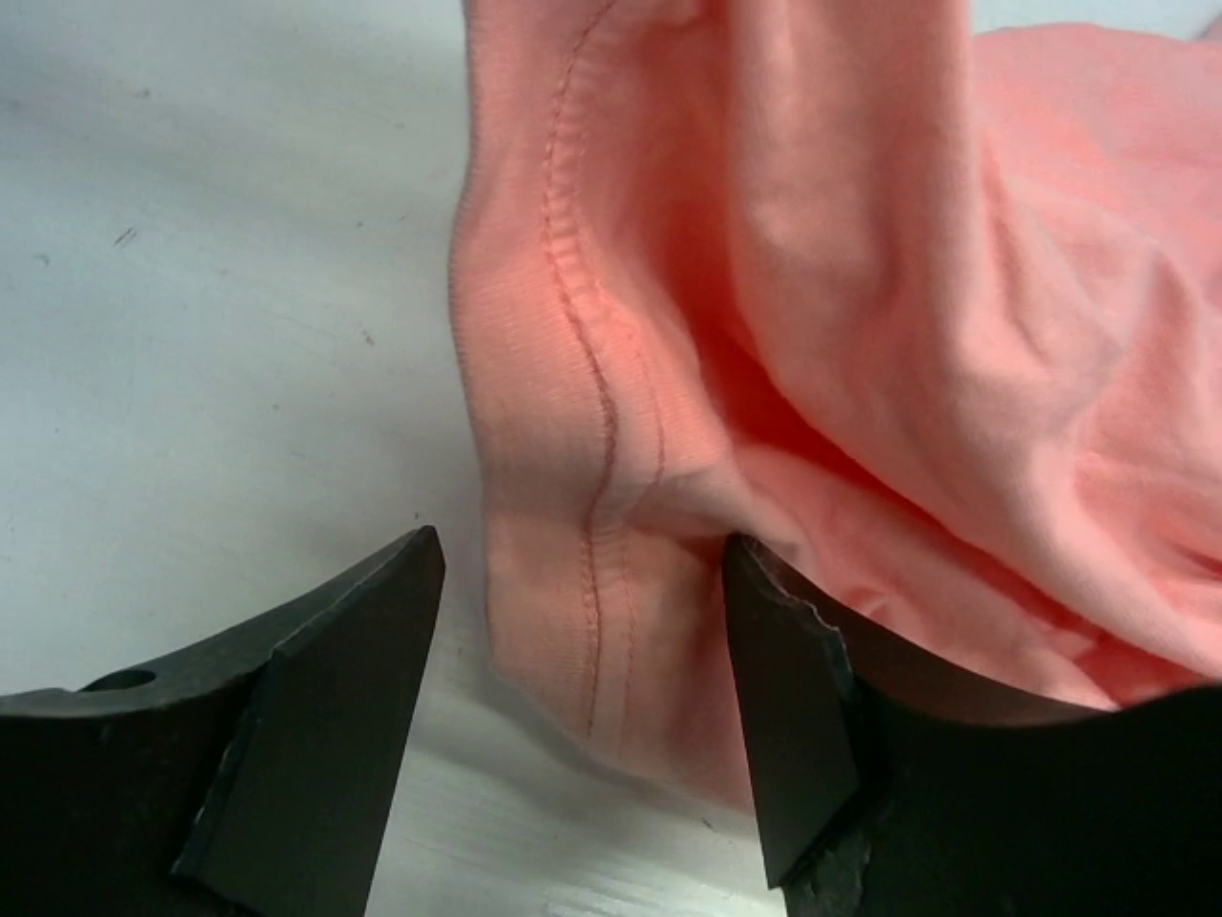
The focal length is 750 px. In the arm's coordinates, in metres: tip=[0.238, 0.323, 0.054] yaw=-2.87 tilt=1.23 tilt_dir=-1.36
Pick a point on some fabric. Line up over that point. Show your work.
Fabric: pixel (842, 281)
Spot straight below the gripper: (579, 552)
Error right in the picture ≈ 0.033 m
Error up in the picture ≈ 0.030 m
Picture right, in the arm's axes = (cos(yaw), sin(yaw)) = (cos(-2.87), sin(-2.87)) = (-0.963, -0.268)
Picture up, in the arm's axes = (-sin(yaw), cos(yaw)) = (0.268, -0.963)
Move = error right × picture right + error up × picture up = 0.033 × (-0.963, -0.268) + 0.030 × (0.268, -0.963) = (-0.024, -0.038) m
New position = tip + move = (0.238, 0.323) + (-0.024, -0.038) = (0.214, 0.285) m
Length of the move = √((-0.024)² + (-0.038)²) = 0.045 m
Lined up already (within 0.02 m)? 0.045 ≥ 0.02, so no
